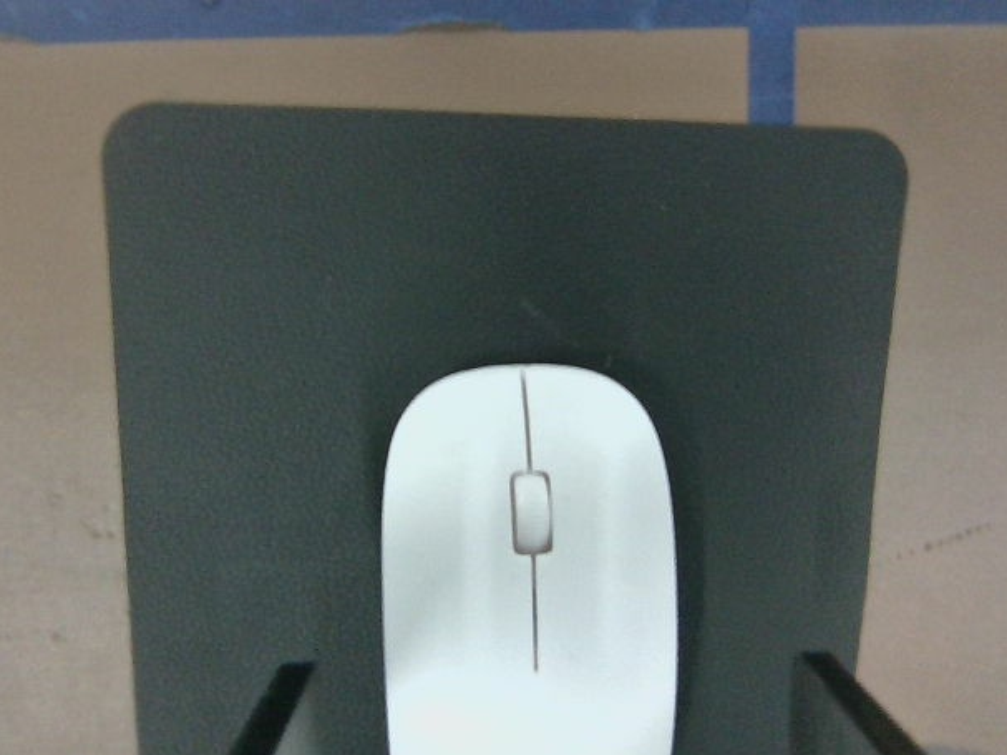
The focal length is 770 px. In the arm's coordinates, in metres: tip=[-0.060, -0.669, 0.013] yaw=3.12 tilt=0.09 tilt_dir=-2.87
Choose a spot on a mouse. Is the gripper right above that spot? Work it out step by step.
Mouse: pixel (530, 530)
Spot straight below the gripper: (551, 676)
Offset right in the picture ≈ -0.005 m
Offset up in the picture ≈ 0.034 m
Picture right, in the arm's axes = (cos(yaw), sin(yaw)) = (cos(3.12), sin(3.12)) = (-1.000, 0.022)
Picture up, in the arm's axes = (-sin(yaw), cos(yaw)) = (-0.022, -1.000)
Move = offset right × picture right + offset up × picture up = -0.005 × (-1.000, 0.022) + 0.034 × (-0.022, -1.000) = (0.004, -0.034) m
Target = tip + move = (-0.060, -0.669) + (0.004, -0.034) = (-0.056, -0.703) m
Length of the move = √(0.004² + (-0.034)²) = 0.034 m
Lined up (within 0.02 m)? 0.034 ≥ 0.02, so no
